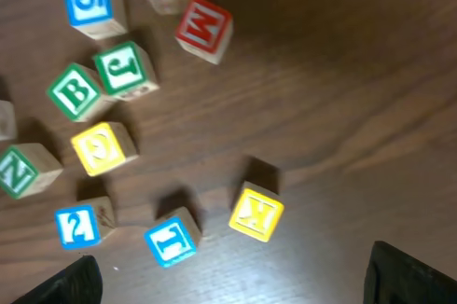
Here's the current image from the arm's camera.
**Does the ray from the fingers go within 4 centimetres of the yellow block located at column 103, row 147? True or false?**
False.

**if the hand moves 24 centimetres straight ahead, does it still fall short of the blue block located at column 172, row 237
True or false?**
False.

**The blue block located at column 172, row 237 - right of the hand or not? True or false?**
False.

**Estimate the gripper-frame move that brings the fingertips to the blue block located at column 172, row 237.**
4.0 centimetres to the left; 6.5 centimetres down; 10.4 centimetres forward.

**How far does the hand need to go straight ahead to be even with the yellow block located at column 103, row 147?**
12.6 centimetres.

